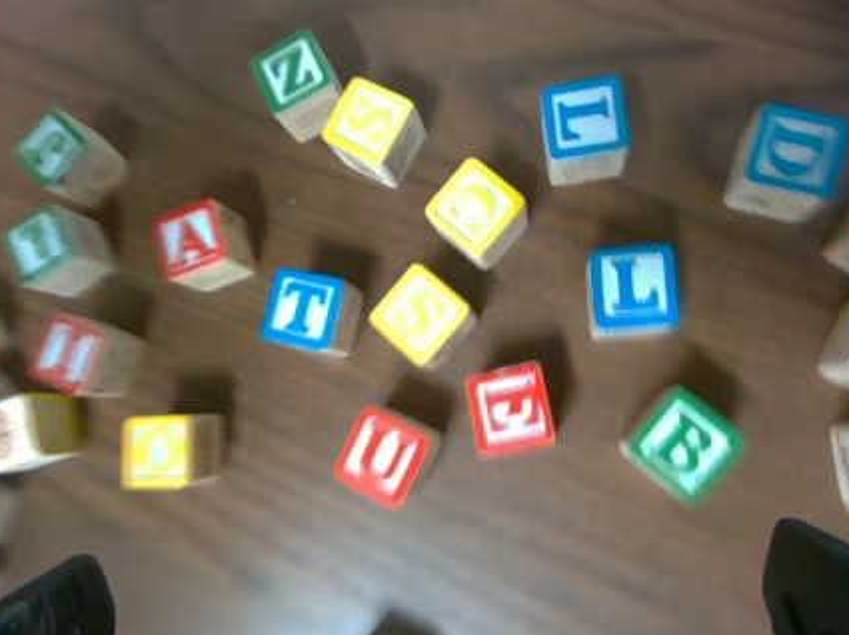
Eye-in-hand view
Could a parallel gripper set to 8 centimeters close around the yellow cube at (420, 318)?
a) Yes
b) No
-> a
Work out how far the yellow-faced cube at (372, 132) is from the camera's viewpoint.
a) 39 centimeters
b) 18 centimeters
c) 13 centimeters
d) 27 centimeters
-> d
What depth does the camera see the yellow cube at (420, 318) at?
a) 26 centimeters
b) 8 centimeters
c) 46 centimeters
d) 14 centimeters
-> a
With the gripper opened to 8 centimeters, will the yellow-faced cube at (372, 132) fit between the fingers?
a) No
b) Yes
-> b
